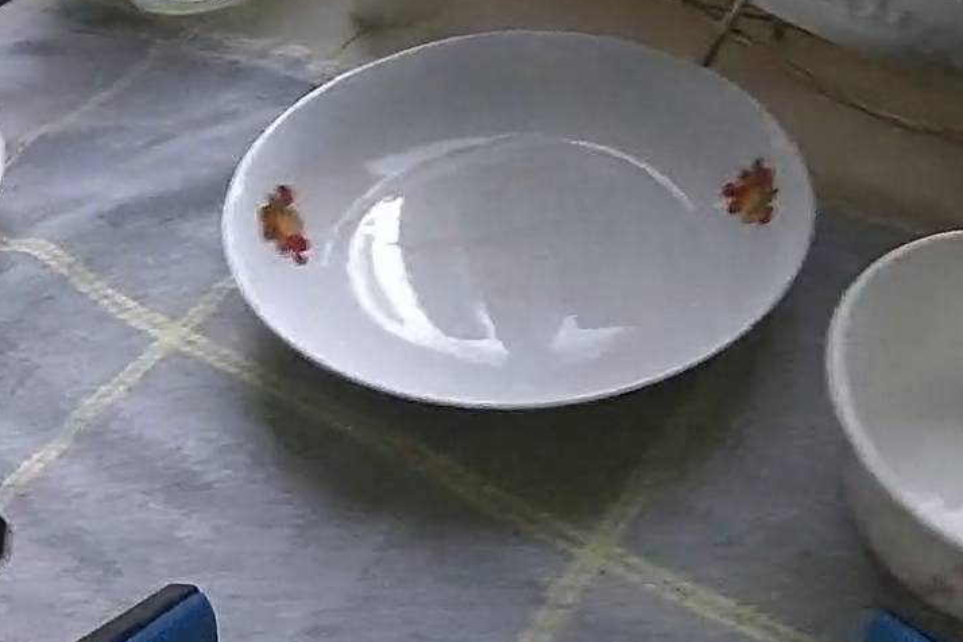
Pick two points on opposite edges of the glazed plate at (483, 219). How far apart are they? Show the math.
Actual size: about 18.1 cm
Opposite edges: (224, 219), (813, 219)
Apparent size = 813 - 224 = 589 px
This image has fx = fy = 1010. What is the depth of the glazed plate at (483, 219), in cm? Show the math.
Distance from the camera = focal length * actual size / apparent size = 1010 * 18.1 / 589 = 31.0 cm
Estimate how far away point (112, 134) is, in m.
0.389
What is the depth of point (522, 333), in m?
0.301
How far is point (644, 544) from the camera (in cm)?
25.6
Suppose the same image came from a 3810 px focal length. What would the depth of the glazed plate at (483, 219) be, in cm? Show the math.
Distance from the camera = focal length * actual size / apparent size = 3810 * 18.1 / 589 = 117.1 cm
